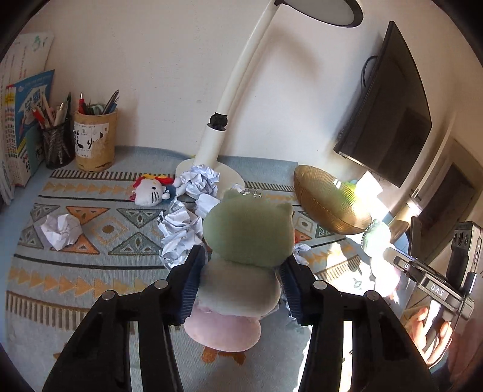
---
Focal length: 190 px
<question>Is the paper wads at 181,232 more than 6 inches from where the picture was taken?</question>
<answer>yep</answer>
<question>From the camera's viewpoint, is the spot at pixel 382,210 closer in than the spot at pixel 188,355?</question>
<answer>nope</answer>
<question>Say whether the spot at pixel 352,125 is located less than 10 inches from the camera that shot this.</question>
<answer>nope</answer>
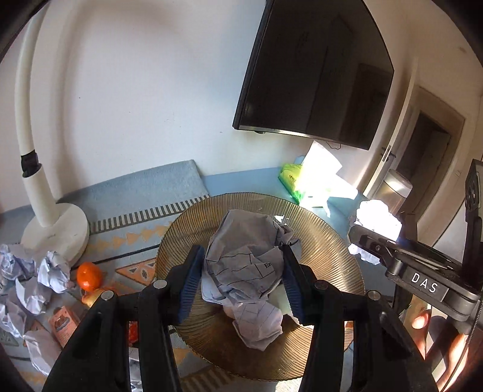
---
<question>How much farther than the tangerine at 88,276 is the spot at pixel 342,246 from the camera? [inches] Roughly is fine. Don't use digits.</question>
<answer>four inches</answer>
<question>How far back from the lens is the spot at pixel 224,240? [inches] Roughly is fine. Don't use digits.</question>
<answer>four inches</answer>
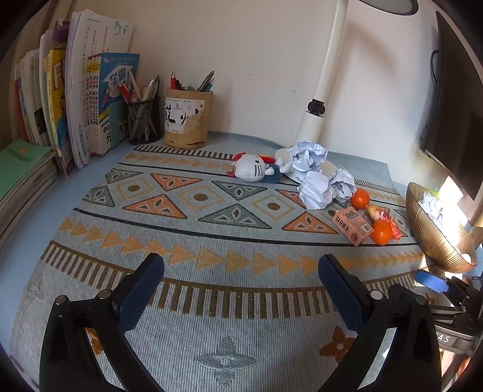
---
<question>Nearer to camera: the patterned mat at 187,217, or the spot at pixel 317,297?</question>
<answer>the spot at pixel 317,297</answer>
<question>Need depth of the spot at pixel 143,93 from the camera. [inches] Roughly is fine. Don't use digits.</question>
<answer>twelve inches</answer>
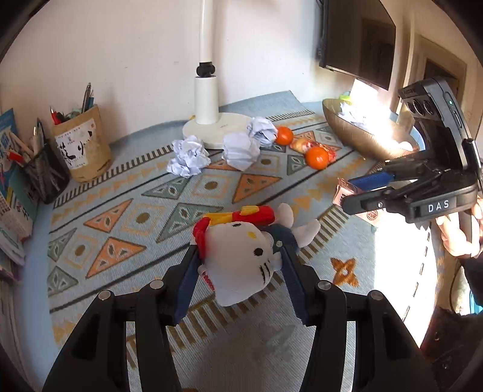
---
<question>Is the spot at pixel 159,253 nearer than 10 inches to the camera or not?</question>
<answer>yep</answer>
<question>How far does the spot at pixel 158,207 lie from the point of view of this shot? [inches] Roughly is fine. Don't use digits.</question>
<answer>nine inches</answer>
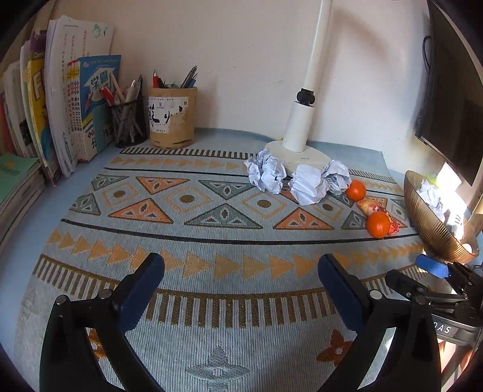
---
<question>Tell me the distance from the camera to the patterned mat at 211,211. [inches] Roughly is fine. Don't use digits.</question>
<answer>nine inches</answer>
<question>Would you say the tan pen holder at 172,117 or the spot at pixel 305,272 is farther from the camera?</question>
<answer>the tan pen holder at 172,117</answer>
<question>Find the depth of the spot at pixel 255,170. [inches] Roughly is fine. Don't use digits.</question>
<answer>ten inches</answer>
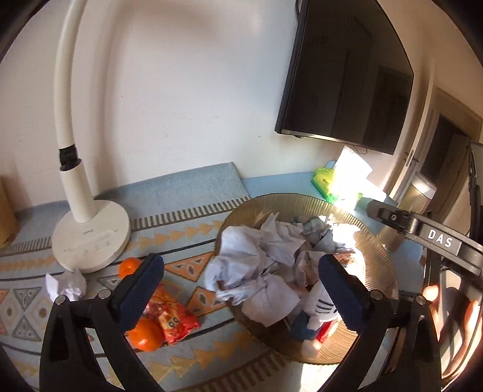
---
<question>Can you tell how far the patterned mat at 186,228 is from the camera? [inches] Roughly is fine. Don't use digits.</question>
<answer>twelve inches</answer>
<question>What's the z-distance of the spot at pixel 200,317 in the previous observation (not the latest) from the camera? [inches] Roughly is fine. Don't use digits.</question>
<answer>five inches</answer>
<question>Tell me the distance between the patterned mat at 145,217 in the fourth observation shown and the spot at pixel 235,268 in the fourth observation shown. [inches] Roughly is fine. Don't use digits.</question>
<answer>six inches</answer>
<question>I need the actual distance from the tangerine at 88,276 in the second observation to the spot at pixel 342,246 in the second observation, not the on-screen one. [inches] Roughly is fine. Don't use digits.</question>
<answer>fourteen inches</answer>
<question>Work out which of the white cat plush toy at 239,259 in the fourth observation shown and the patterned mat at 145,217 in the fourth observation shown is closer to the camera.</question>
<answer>the white cat plush toy</answer>
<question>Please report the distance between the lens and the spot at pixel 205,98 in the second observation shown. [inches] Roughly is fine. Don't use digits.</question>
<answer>thirteen inches</answer>
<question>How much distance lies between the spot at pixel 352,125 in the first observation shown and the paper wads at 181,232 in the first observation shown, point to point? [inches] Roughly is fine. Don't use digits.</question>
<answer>twenty-one inches</answer>
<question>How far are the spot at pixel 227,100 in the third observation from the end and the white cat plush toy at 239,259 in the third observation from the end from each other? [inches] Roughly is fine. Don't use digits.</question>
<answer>seventeen inches</answer>
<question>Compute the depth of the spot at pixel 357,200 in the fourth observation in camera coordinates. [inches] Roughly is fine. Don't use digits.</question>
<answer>six inches</answer>
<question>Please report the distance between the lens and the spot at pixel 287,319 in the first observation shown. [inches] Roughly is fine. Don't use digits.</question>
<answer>nine inches</answer>
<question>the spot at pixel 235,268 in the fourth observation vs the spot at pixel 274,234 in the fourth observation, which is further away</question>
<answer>the spot at pixel 274,234 in the fourth observation</answer>
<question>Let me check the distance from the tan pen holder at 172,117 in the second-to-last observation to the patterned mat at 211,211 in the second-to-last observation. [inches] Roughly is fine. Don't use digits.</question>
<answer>eight inches</answer>
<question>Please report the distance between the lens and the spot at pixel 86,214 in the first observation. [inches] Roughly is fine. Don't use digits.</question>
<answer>nine inches</answer>
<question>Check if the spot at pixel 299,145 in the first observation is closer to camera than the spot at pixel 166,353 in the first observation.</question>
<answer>nope</answer>
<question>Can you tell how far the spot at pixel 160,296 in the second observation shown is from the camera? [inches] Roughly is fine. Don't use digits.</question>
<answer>three inches</answer>
